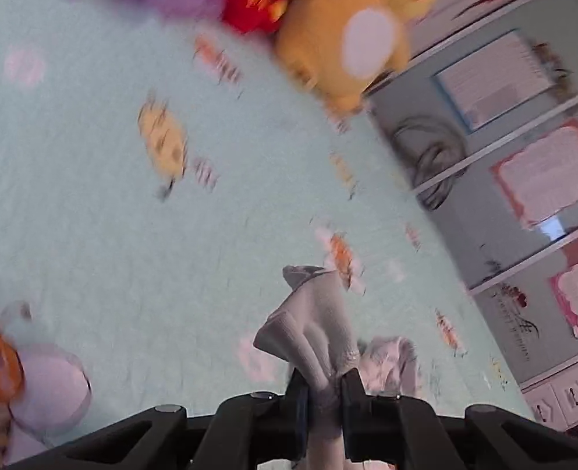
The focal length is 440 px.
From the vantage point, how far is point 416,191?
2389 millimetres

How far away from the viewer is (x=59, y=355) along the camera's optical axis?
0.24 metres

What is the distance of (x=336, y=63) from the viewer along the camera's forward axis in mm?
1049

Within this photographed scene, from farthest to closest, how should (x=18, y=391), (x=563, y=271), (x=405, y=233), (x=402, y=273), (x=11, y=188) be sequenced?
(x=563, y=271), (x=405, y=233), (x=402, y=273), (x=11, y=188), (x=18, y=391)

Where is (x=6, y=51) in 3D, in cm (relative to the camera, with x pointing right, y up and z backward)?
(-25.7, 17.0, -30.4)

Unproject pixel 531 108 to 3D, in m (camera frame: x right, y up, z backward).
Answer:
(1.315, 0.731, -2.049)

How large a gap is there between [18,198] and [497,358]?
151.8cm

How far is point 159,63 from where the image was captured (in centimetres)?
53.1

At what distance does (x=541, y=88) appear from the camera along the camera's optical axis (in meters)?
2.01

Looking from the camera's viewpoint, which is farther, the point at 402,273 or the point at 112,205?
the point at 402,273

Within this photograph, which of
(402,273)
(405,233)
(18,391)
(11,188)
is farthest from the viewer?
(405,233)

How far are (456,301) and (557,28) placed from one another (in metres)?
1.84

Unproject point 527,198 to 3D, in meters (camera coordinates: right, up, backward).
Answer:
(1.298, 0.224, -2.113)

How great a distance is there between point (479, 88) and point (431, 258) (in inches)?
56.27

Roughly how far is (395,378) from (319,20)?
84.5 centimetres

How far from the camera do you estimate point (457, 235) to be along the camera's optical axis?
2308mm

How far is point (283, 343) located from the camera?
0.12 meters

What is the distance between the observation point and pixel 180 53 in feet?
1.97

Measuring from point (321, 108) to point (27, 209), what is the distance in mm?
934

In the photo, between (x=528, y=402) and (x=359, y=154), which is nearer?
(x=359, y=154)

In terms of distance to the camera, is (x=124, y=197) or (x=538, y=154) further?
(x=538, y=154)

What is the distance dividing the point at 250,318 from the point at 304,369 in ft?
1.05

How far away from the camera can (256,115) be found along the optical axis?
0.72 meters
